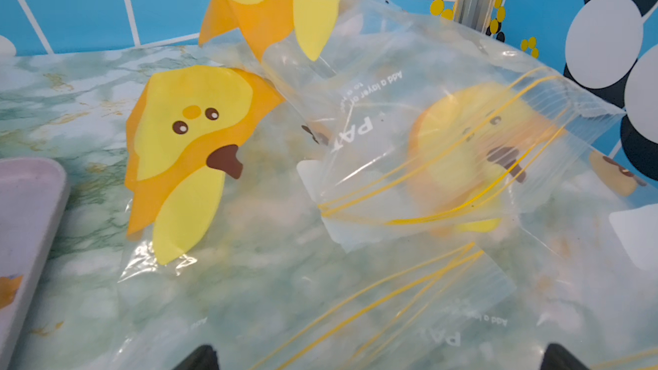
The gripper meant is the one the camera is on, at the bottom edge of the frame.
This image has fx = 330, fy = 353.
Relative to the end effector, the lilac tray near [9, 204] falls on the left.
The horizontal offset in the image from the tool tip to the ziploc bag near [657, 313] is 17 cm to the right.
The remaining forward travel before the fingers are even with the ziploc bag near [657, 313] is 8 cm.
